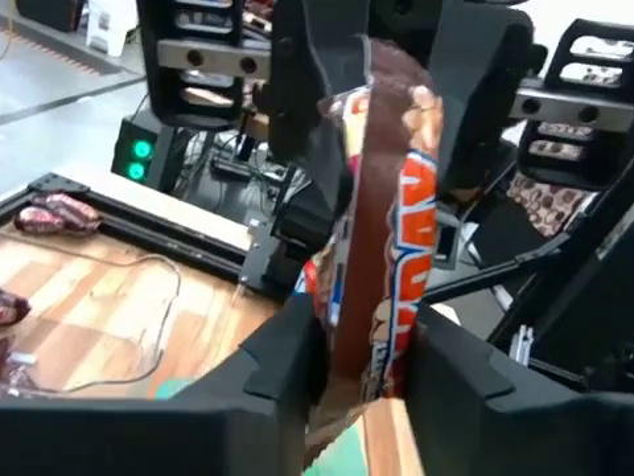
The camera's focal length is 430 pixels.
Is the brown candy bar @ (375, 238) out past 20 centimeters from the camera? Answer in JSON.
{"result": false}
what is distance of the surface at (128, 132) to the camera
Use centimetres. Answer in JSON.
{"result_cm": 202.3}
Camera-to-surface at (495, 242) range? Use centimetres. Answer in JSON.
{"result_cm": 343.9}
Camera distance of the surface at (227, 321)? Use centimetres. Answer in JSON.
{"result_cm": 55.7}
Quick one: depth of the surface at (534, 258)? Use centimetres. Answer in JSON.
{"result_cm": 59.7}
Which is more close to camera, the surface at (354, 253) or the surface at (452, 97)? Answer in JSON.
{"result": "surface at (354, 253)"}
